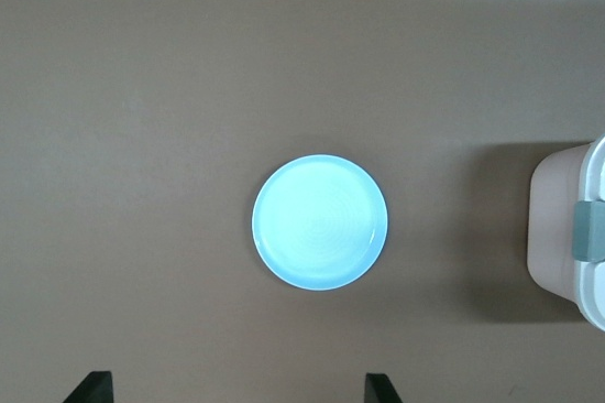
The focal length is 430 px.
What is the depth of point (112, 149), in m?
0.592
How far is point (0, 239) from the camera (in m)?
0.603
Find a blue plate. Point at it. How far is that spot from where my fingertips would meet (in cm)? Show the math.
Where the fingertips would meet: pixel (238, 397), depth ≈ 16.4 cm
Blue plate: pixel (319, 215), depth ≈ 59.7 cm
Forward = object depth - fingertip depth = 59.7 - 16.4 = 43.3 cm
Right of the fingertips ≈ 8.6 cm
Down from the fingertips ≈ -9.1 cm
Straight-line distance = √(forward² + right² + down²) = √(43.3² + 8.6² + (-9.1)²) = 45.1 cm
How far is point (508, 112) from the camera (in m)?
0.590
